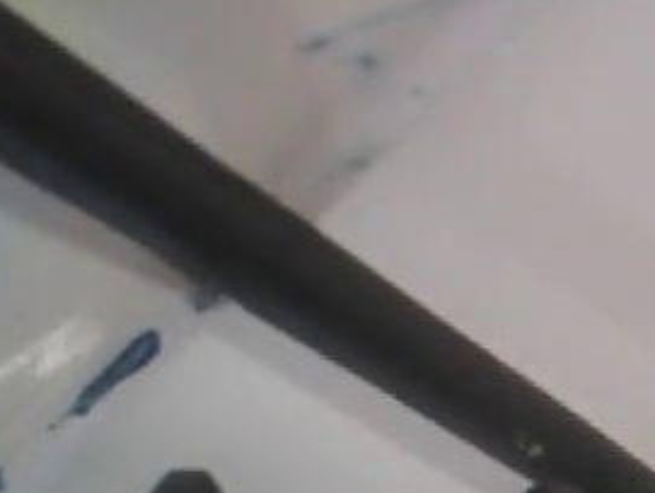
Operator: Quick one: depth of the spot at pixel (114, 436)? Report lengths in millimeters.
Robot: 154 millimeters.
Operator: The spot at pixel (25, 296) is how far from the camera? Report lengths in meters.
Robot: 0.142 meters.
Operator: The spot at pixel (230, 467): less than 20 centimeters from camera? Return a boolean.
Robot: True
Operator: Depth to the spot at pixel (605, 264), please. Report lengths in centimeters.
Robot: 16.5 centimeters.
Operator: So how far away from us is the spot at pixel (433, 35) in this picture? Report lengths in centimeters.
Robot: 13.7 centimeters.
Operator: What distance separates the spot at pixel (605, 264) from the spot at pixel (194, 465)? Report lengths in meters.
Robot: 0.063 meters.
